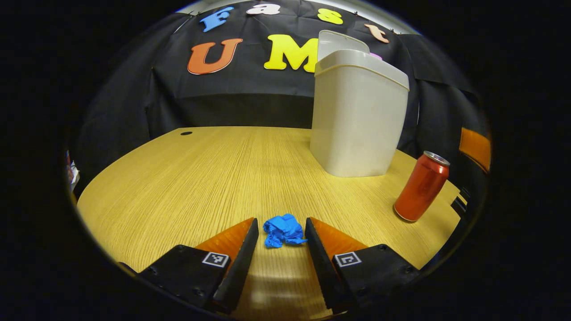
wooden desk visible = YES.
point x=272, y=134 to point x=340, y=218 dist (cm) = 42
blue crumpled paper position in the image = x=283, y=230
white garbage bin (x, y) = x=359, y=113
far object point x=372, y=83 vs point x=194, y=99 = point x=194, y=99
